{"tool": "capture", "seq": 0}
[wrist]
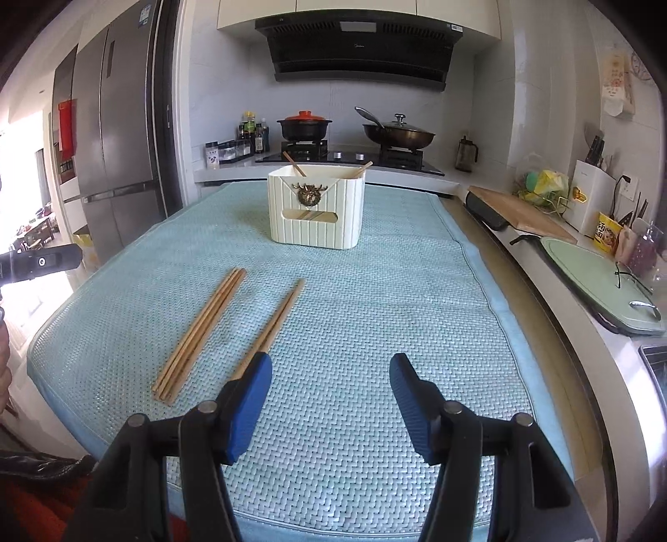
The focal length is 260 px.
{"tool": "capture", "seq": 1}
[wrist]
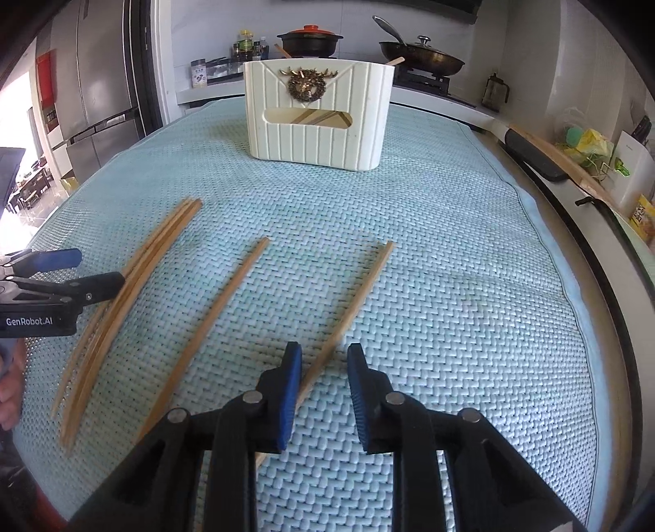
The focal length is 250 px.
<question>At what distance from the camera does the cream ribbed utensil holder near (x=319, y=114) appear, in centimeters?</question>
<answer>21.4 centimetres</answer>
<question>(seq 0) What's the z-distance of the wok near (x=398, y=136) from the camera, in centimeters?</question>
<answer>85.1 centimetres</answer>
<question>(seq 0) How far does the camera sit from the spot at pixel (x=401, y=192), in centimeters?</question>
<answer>75.0 centimetres</answer>
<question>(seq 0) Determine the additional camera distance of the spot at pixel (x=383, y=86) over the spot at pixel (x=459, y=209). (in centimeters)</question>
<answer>30.7 centimetres</answer>
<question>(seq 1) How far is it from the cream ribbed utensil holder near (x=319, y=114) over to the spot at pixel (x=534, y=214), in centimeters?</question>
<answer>30.1 centimetres</answer>
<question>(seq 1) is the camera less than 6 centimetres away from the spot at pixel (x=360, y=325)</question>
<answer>no</answer>
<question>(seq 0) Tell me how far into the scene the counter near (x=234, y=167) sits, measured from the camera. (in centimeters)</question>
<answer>85.4 centimetres</answer>
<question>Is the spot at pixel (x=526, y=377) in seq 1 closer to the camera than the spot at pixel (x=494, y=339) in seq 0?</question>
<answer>yes</answer>
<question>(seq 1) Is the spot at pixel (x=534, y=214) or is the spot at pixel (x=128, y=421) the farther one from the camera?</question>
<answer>the spot at pixel (x=534, y=214)</answer>
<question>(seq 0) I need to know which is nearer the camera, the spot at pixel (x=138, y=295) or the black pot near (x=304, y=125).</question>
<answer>the spot at pixel (x=138, y=295)</answer>
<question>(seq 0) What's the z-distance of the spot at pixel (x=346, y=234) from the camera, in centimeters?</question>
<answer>41.9 centimetres</answer>
